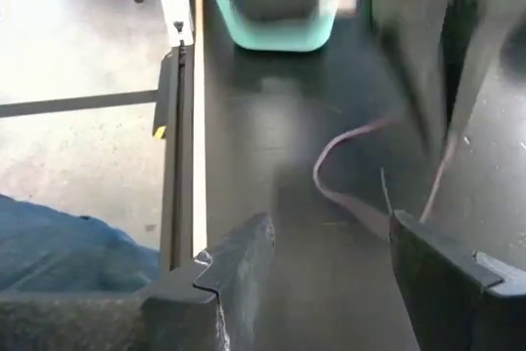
Give me the range from the camera to the teal basket @ 299,35. No need to be exact. -> about 26 centimeters
To point directly at the teal basket @ 299,35, which way does the arm need to shift in the wrist camera view, upward or downward? -> up
Which way is the teal basket @ 299,35 from the gripper, left or right? -> left
